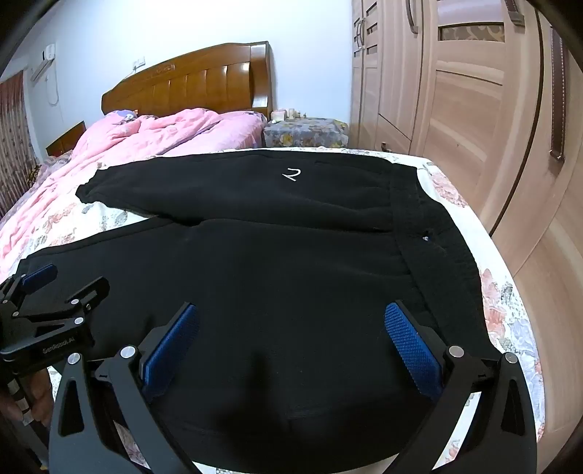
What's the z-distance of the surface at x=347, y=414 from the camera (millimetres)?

118mm.

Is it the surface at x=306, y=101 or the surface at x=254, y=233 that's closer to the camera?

The surface at x=254, y=233.

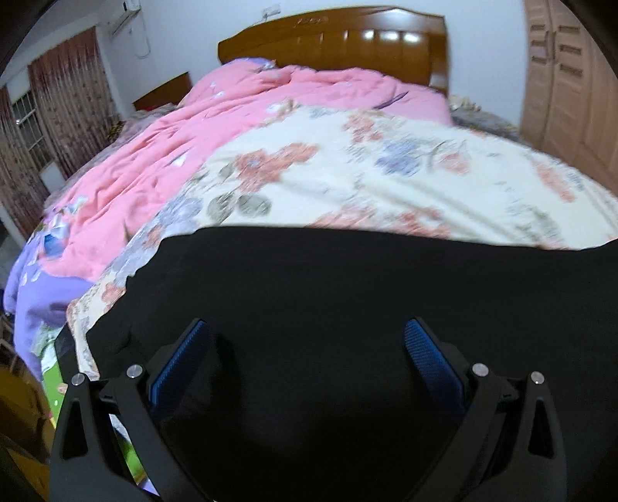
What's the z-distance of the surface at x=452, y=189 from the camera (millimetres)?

218mm.

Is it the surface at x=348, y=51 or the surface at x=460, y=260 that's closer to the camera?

The surface at x=460, y=260.

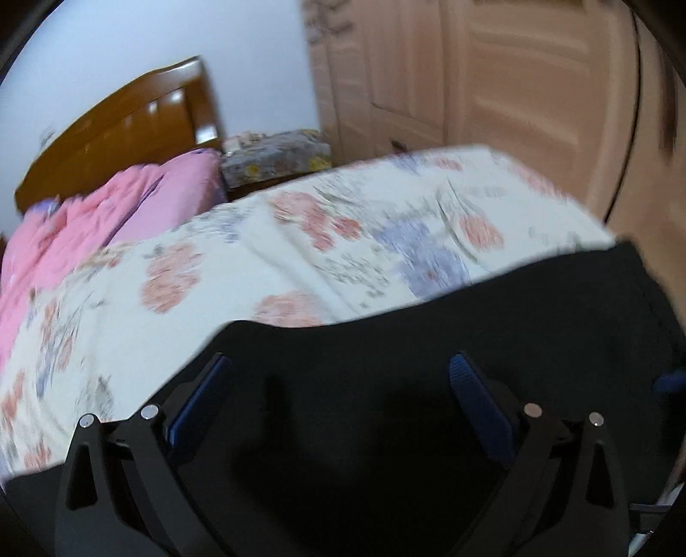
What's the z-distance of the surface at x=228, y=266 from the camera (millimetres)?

236mm.

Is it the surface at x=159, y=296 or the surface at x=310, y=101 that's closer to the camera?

The surface at x=159, y=296.

